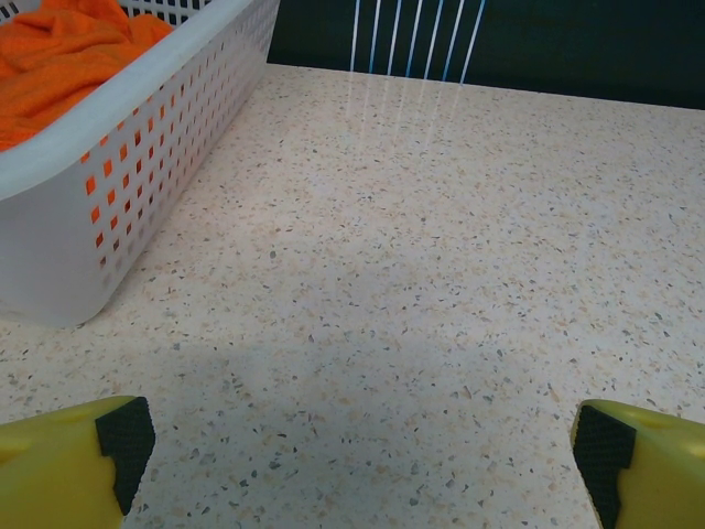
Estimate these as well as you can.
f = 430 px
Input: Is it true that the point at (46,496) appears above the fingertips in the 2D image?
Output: no
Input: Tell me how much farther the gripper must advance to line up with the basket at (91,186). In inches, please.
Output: approx. 2.6 in
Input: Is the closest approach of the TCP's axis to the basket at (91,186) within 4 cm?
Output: no
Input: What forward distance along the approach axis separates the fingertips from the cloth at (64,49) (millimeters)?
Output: approx. 220 mm
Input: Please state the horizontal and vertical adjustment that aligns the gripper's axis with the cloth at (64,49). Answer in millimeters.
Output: 181 mm left; 72 mm up
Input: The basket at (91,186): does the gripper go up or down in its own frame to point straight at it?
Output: up
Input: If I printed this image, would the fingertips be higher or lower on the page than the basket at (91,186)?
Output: lower
